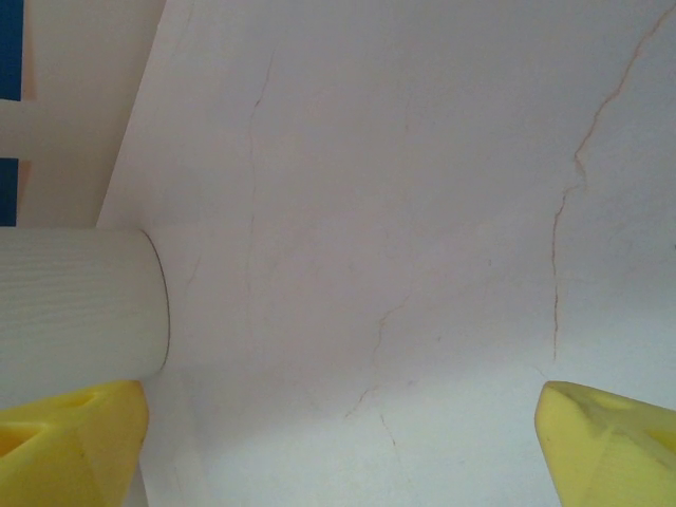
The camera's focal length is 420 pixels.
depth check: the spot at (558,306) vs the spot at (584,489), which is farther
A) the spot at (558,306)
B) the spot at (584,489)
A

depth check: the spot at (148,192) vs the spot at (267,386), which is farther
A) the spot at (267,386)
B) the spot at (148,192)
B

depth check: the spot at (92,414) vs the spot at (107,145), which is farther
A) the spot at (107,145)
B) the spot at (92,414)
A

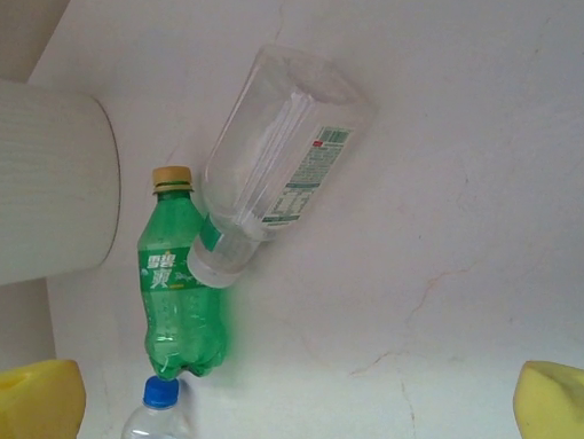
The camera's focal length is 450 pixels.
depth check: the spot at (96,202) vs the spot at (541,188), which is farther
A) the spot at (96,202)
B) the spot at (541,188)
A

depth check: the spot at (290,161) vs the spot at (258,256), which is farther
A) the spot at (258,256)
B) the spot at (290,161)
A

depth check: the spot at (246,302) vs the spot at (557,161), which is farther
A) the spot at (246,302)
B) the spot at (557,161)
A

